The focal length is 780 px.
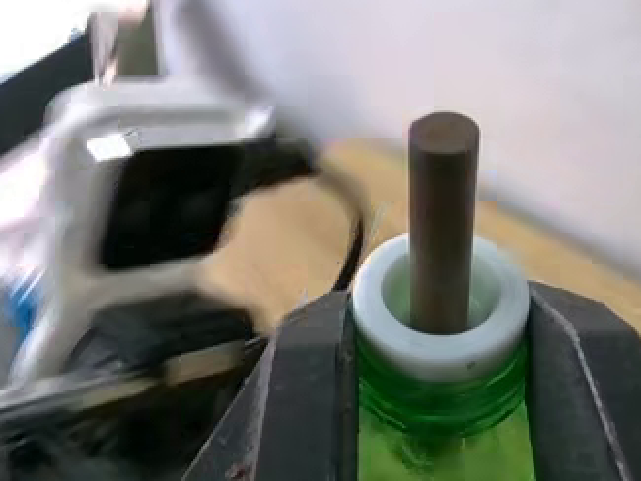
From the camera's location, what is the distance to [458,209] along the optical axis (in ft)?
0.262

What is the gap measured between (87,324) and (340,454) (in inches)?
5.61

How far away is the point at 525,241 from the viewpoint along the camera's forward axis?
0.477m

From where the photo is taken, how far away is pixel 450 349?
85 millimetres

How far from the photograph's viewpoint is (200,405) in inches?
7.62

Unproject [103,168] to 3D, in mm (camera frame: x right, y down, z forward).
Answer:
(-49, -16, 176)

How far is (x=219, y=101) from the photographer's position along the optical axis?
0.198m

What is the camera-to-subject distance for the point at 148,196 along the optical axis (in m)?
0.188

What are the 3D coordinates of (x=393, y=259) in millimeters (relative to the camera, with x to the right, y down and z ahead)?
(9, 3, 93)

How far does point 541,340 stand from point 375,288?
0.020 meters

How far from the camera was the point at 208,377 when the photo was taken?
192 mm

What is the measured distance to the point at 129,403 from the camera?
181 mm

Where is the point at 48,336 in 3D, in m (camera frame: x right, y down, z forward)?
(-0.067, 0.024, 0.195)

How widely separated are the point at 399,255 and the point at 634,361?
1.20 inches

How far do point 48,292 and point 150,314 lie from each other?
0.027m

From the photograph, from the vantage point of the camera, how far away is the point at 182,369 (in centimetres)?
18.7
